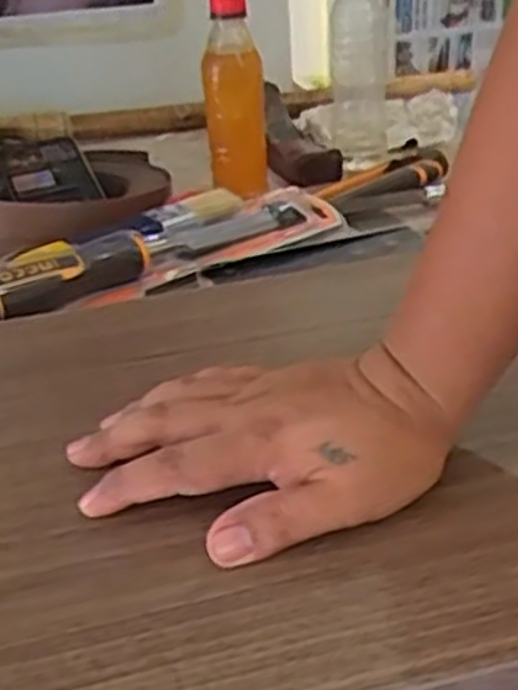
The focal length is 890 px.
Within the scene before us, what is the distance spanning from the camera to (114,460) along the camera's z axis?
42.2 cm

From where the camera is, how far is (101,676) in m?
0.319

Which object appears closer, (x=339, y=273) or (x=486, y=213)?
(x=486, y=213)

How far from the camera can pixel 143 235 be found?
0.659 metres

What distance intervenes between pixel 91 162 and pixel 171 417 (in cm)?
54.2

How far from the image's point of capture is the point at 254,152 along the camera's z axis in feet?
2.668

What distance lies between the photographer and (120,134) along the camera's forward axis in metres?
1.084

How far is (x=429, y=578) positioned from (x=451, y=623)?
0.024 m

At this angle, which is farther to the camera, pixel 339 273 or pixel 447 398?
pixel 339 273

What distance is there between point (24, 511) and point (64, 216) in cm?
36.5

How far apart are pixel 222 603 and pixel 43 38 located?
3.125ft

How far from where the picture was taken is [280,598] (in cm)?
34.8

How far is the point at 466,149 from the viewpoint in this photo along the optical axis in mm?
377

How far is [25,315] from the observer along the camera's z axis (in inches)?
22.97

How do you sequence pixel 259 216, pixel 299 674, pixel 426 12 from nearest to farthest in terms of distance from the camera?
pixel 299 674, pixel 259 216, pixel 426 12

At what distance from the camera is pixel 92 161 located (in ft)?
2.921

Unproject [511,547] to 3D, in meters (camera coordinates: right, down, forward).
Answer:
(0.104, 0.084, 0.367)

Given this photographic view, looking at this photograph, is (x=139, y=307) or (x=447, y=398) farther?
(x=139, y=307)

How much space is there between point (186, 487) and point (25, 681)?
105mm

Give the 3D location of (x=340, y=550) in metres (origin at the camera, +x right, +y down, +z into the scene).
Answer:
(0.034, 0.086, 0.369)

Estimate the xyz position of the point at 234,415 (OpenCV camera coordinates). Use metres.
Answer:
(-0.011, 0.032, 0.401)

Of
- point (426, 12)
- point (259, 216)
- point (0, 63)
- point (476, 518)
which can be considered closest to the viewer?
point (476, 518)

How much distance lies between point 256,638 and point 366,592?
4.9 cm
